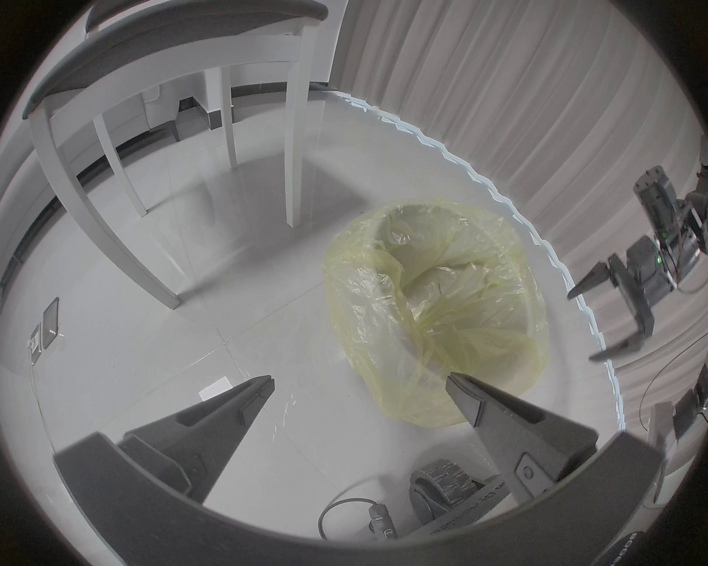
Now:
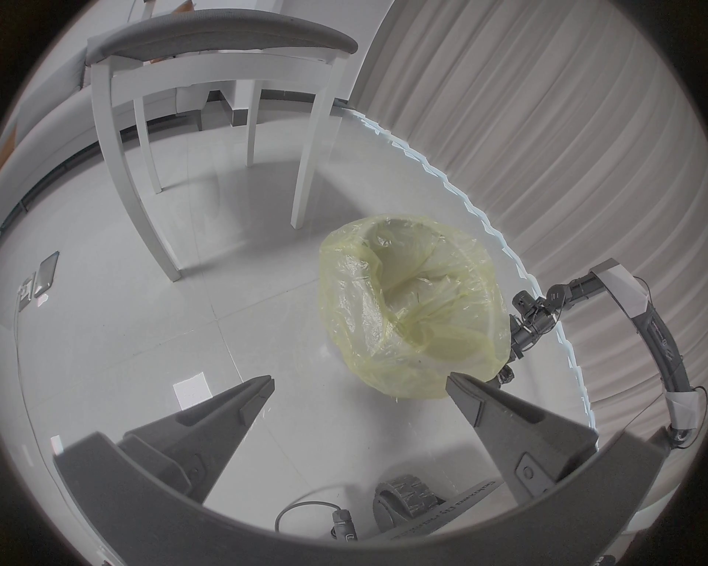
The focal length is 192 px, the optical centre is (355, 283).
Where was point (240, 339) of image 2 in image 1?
[253, 360]
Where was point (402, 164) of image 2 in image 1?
[396, 140]
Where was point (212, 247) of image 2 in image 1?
[207, 264]
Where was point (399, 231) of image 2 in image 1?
[415, 220]
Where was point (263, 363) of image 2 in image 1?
[282, 382]
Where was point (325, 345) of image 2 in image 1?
[345, 352]
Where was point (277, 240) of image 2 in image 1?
[275, 243]
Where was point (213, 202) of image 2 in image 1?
[201, 214]
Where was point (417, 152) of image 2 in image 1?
[409, 125]
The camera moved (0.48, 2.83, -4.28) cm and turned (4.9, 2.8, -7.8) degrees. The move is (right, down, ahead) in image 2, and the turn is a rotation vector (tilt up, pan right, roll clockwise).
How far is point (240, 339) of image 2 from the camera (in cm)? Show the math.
In image 1: (253, 360)
Lens distortion: too large to triangulate
Depth ≈ 32.3 cm
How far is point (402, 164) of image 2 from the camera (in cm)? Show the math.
In image 1: (396, 140)
Lens distortion: too large to triangulate
Depth ≈ 108.9 cm
